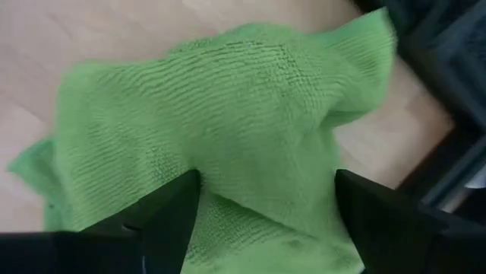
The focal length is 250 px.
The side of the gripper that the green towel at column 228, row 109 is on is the left.
